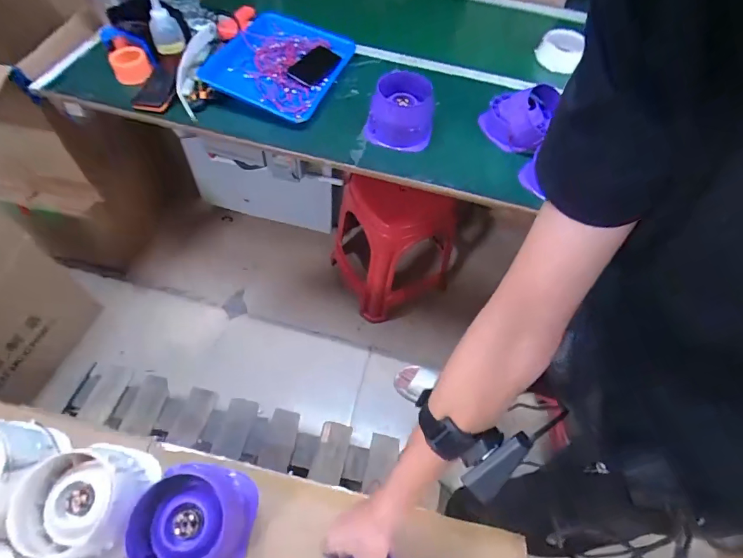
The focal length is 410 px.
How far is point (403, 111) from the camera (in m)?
0.800
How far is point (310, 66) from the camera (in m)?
0.979
